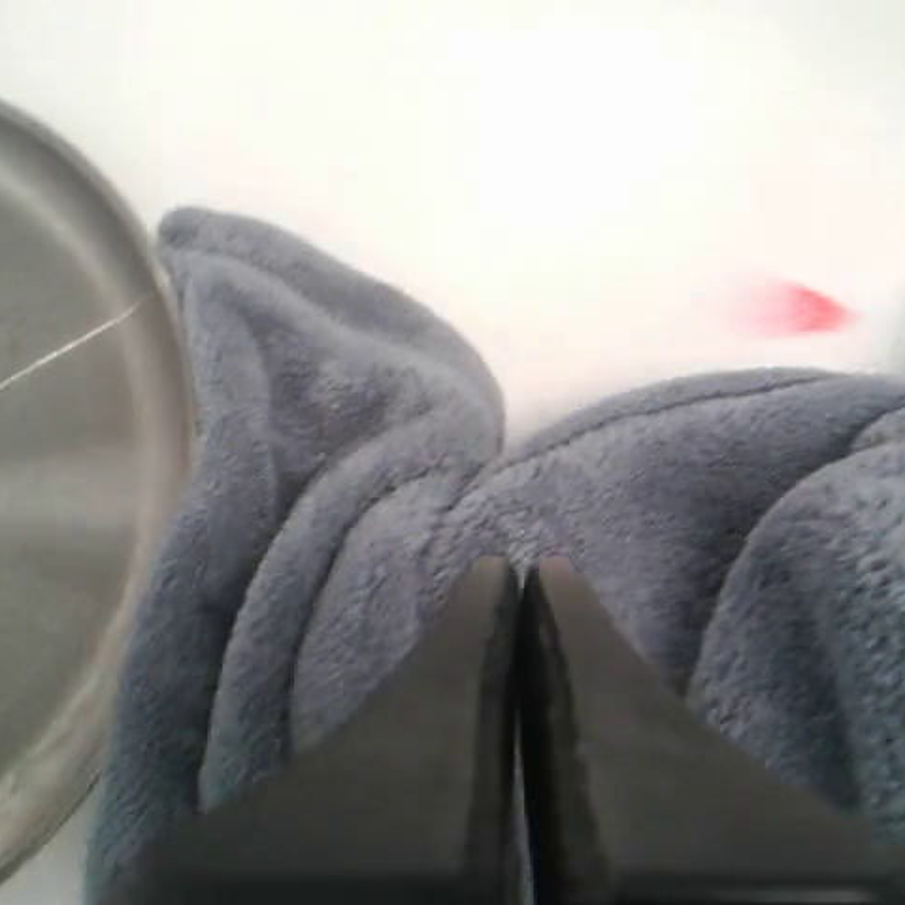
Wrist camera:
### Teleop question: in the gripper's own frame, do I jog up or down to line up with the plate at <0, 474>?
It's down in the gripper's frame.

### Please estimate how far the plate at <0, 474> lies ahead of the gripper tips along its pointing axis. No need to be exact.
The plate at <0, 474>: 0.16 meters.

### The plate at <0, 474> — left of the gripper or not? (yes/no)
yes

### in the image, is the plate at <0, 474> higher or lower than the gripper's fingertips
The plate at <0, 474> is higher in the image.

